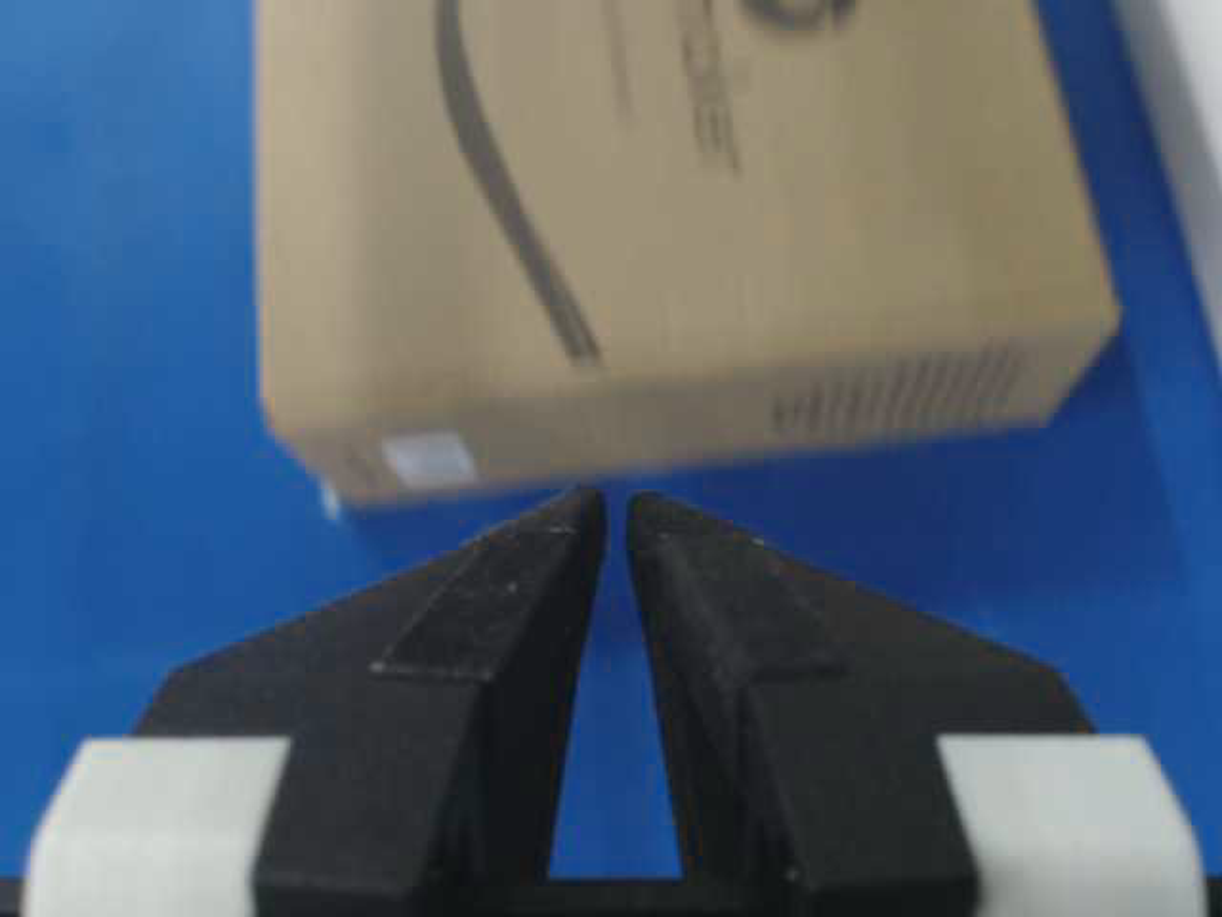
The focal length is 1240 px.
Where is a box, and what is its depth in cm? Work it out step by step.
Pixel: (669, 230)
Opposite edges: (258, 252), (1102, 252)
Size in pixels = 1102 - 258 = 844 px
Real size ~ 20.5 cm
Distance = focal length * real size / size in pixels = 1240 * 20.5 / 844 = 30.1 cm
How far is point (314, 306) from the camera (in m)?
0.30
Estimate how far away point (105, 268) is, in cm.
38.6
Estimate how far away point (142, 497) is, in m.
0.36
